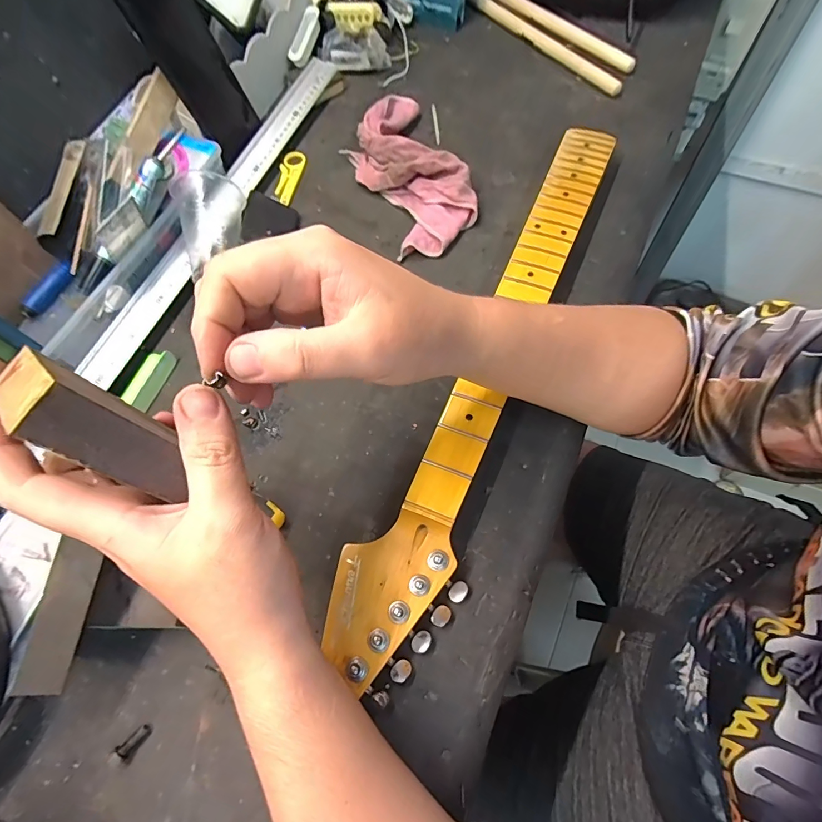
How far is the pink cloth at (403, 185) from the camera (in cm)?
46.4
